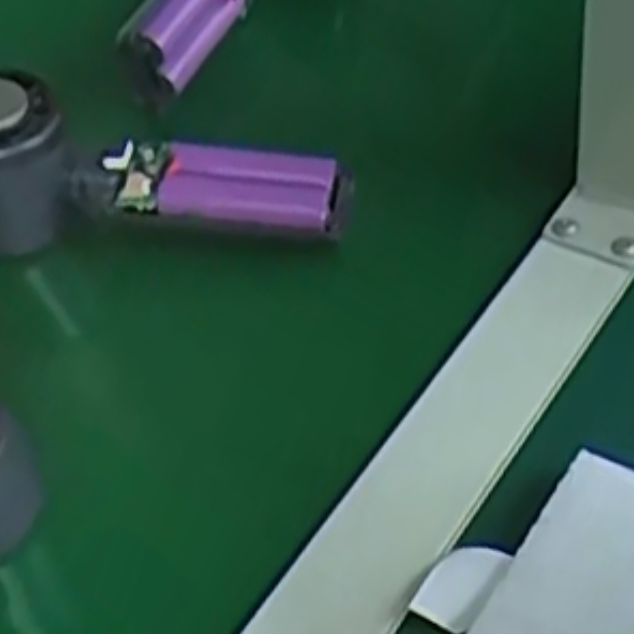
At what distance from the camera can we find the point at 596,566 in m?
0.363

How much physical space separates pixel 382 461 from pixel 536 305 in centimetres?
13.5

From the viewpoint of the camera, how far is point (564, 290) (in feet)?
1.614

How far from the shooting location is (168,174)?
494 millimetres

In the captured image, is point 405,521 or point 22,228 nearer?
point 22,228

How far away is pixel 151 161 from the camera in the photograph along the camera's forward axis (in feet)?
1.651

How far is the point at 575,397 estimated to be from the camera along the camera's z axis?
53.9cm

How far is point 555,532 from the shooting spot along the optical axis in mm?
369

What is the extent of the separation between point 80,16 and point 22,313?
8.93 inches

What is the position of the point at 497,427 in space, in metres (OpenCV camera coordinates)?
(0.082, 0.050, 0.563)

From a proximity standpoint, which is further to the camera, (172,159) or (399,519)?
(399,519)

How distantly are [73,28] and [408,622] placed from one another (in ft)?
1.496

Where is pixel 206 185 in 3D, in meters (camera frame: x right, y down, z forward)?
(-0.042, -0.050, 0.492)

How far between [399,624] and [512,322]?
18.3 centimetres

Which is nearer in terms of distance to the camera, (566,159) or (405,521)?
(566,159)

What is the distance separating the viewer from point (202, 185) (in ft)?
1.613

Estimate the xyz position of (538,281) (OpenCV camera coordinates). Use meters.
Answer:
(0.087, -0.014, 0.495)

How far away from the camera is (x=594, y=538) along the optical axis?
0.366m

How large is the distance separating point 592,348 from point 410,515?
143 millimetres

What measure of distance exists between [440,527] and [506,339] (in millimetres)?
130

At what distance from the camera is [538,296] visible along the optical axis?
0.501 m
